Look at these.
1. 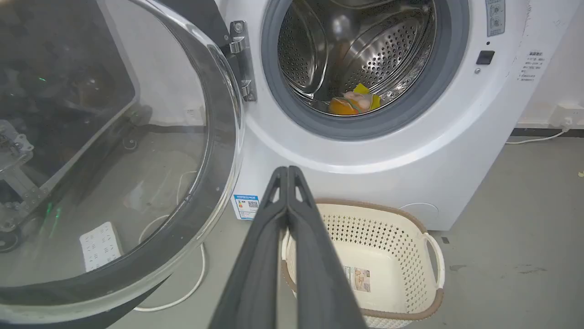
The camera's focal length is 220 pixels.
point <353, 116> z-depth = 51 cm
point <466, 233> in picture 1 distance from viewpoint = 63 cm
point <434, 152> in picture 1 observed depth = 45 cm
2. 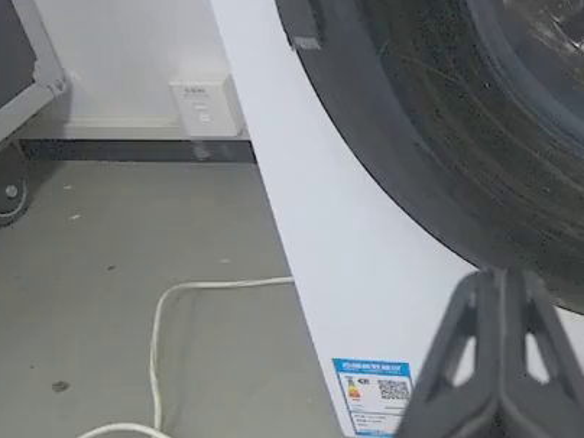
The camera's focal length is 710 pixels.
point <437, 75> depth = 41 cm
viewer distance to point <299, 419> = 77 cm
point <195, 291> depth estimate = 100 cm
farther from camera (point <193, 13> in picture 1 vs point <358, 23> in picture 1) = Point <358, 23> in picture 1
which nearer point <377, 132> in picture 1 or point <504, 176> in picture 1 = Point <377, 132> in picture 1
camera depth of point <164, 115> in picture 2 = 127 cm
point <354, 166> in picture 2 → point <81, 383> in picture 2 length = 55 cm
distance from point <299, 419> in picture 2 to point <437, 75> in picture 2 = 47 cm
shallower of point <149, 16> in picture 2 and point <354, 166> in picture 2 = Point <354, 166> in picture 2
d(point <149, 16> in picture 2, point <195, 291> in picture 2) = 44 cm
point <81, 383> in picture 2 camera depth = 91 cm
